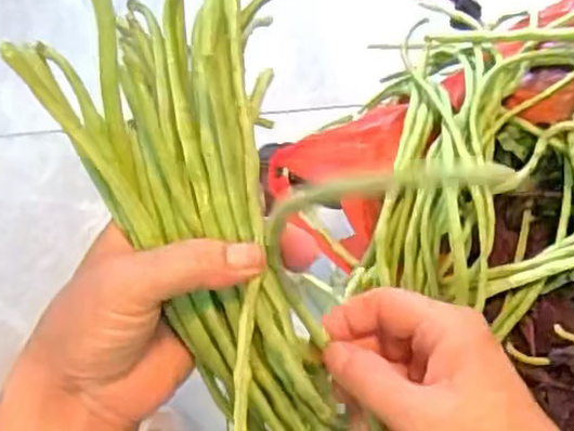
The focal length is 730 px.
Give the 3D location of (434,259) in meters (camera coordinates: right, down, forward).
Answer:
(0.113, 0.034, 0.552)

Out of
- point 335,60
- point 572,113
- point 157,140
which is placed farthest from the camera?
point 335,60

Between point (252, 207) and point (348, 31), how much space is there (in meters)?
0.768

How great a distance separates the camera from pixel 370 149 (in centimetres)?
60.8

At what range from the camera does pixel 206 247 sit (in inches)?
11.43

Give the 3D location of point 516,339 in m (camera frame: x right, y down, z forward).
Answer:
(0.178, 0.096, 0.555)

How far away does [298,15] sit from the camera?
3.389ft

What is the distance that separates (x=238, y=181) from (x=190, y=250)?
34mm

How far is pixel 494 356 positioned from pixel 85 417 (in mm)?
175

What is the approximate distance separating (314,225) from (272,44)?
427 millimetres

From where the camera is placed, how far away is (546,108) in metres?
0.585

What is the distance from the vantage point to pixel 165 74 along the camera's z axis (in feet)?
1.050

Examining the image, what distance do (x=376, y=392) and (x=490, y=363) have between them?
2.03 inches

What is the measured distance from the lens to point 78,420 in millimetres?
305

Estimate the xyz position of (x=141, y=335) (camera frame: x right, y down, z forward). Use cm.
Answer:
(-5.8, 4.8, 29.4)

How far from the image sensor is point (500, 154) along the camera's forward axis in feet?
1.941

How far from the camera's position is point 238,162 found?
0.982ft

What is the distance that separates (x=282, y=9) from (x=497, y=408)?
821 mm

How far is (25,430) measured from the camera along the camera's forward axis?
299 millimetres

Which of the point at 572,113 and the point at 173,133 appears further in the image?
the point at 572,113

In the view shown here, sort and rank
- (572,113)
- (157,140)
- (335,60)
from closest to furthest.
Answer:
(157,140) → (572,113) → (335,60)
